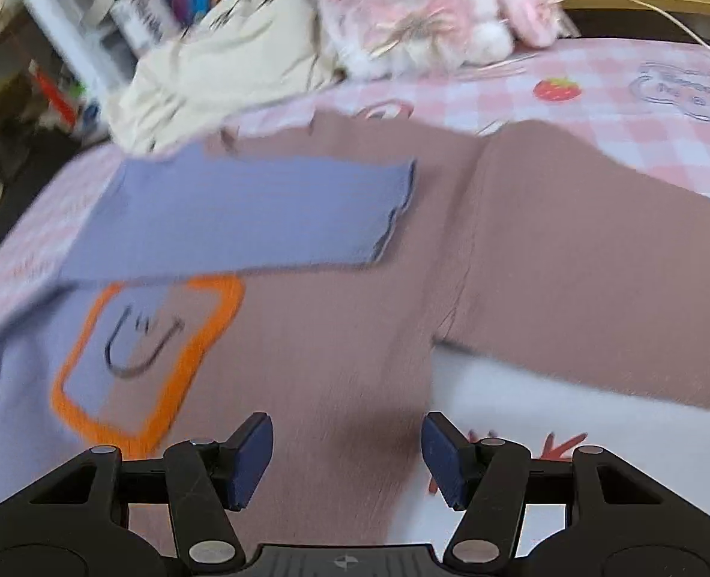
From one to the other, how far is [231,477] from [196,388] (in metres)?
0.144

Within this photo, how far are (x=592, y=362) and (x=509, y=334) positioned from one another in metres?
0.039

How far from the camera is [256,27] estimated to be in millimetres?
423

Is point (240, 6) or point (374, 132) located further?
point (240, 6)

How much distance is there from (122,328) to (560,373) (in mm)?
264

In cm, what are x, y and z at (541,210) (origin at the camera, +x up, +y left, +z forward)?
(4.1, -9.5, 21.3)

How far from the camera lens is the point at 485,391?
0.175 meters

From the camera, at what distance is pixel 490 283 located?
7.83 inches

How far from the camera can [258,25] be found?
0.422 meters

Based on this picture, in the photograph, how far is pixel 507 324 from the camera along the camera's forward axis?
7.37 inches

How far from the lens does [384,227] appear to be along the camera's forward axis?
0.790ft

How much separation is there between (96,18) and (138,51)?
95 millimetres

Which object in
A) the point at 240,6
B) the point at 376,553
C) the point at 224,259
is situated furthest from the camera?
the point at 240,6

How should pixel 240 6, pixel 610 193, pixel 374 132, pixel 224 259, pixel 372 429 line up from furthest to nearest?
pixel 240 6
pixel 374 132
pixel 224 259
pixel 610 193
pixel 372 429

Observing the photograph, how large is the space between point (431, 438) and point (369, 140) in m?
0.241

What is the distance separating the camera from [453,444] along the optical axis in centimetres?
9.7

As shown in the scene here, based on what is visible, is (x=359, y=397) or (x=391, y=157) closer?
(x=359, y=397)

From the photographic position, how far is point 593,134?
25.0 cm

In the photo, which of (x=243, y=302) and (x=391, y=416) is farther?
(x=243, y=302)

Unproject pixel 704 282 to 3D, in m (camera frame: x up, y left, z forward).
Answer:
(0.006, -0.165, 0.164)

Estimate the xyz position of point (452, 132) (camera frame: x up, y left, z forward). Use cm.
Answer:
(10.5, -6.5, 28.3)

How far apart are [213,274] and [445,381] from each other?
161 mm

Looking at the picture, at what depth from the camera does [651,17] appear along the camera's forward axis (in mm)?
308
